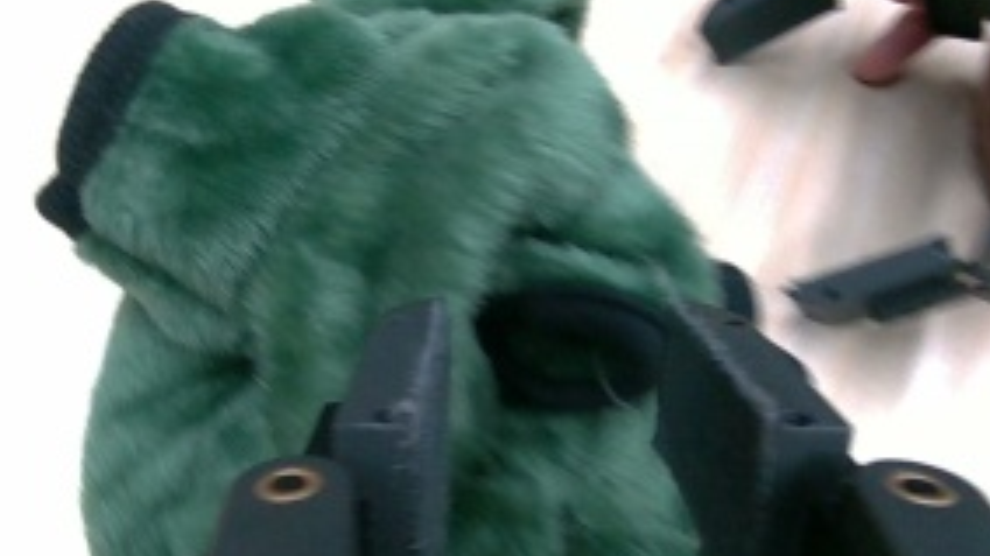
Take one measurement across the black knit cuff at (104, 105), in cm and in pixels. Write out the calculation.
True size ≈ 4.9 cm
Edges: (49, 221), (155, 0)
Size in pixels = √((155 − 49)² + (221 − 0)²) = 245 px
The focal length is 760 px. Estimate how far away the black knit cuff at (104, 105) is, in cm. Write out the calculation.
Distance = focal length × true size / size in pixels = 760 × 4.9 / 245 = 15.2 cm
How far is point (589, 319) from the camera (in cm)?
13.5
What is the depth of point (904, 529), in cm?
6.2
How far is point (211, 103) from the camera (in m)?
0.14
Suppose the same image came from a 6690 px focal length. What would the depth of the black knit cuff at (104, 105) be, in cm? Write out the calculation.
Distance = focal length × true size / size in pixels = 6690 × 4.9 / 245 = 133.8 cm
